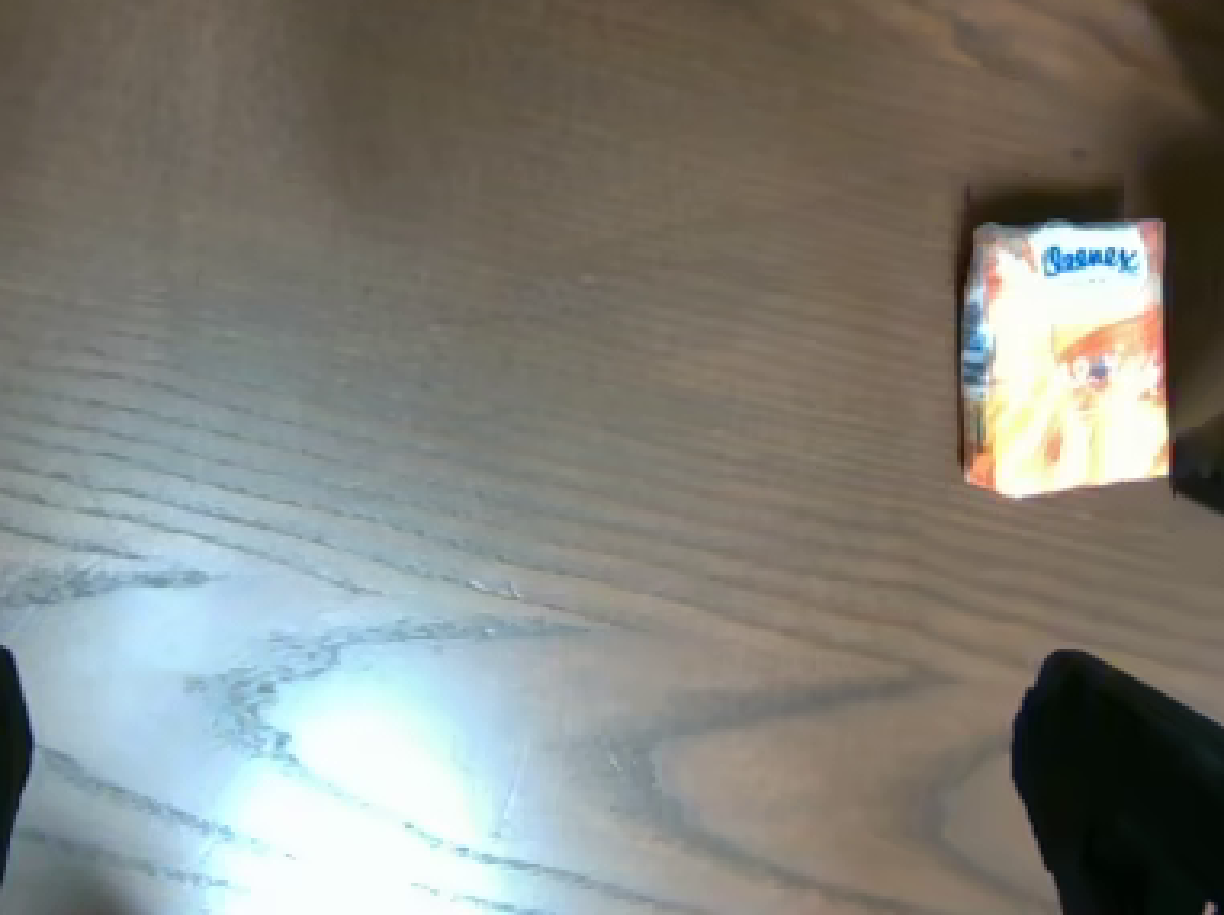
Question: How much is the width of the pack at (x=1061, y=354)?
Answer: I'd put it at 5.7 centimeters.

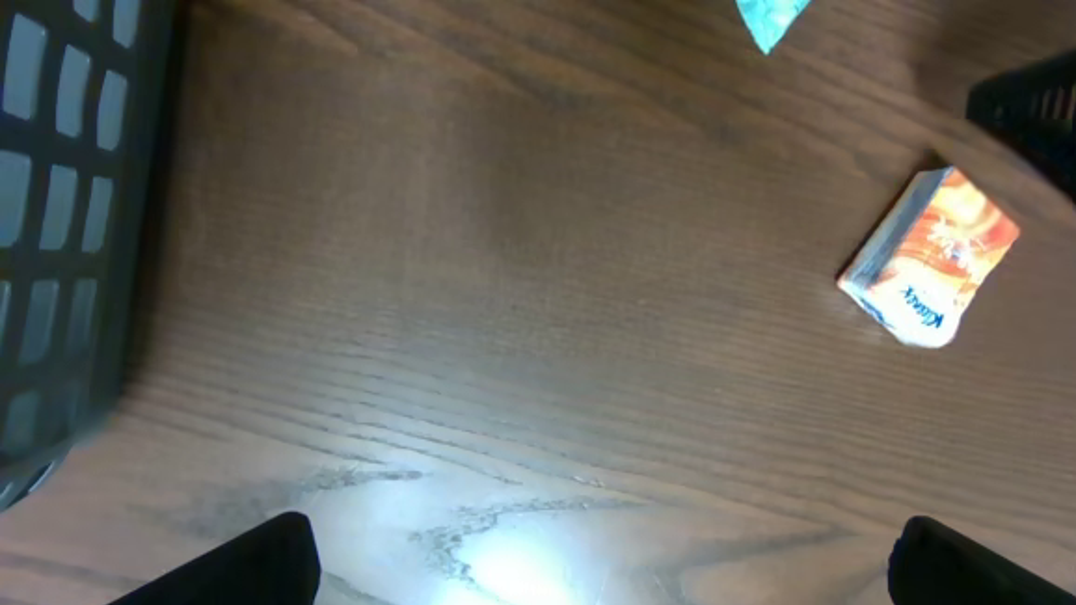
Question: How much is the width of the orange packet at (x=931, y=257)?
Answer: I'd put it at 7.3 centimeters.

